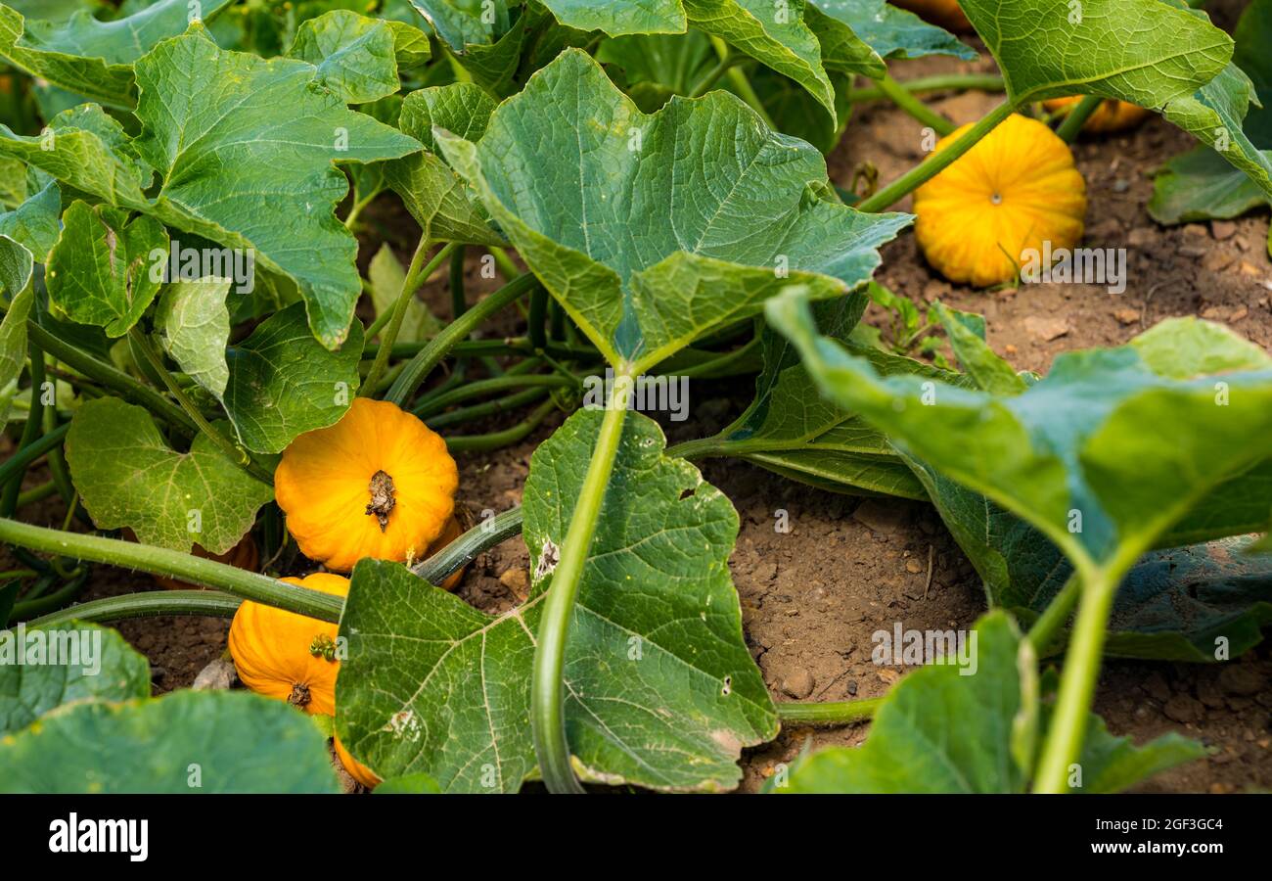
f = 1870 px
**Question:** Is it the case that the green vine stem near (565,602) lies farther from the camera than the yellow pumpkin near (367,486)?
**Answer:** no

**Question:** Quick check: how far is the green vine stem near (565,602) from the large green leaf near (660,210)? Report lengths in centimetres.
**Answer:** 30.0

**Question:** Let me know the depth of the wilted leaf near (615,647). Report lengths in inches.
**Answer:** 46.3

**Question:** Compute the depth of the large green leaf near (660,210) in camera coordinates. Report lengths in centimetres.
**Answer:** 124.2

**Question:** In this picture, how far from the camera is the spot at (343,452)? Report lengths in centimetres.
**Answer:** 130.7

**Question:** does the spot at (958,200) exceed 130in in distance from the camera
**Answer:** no

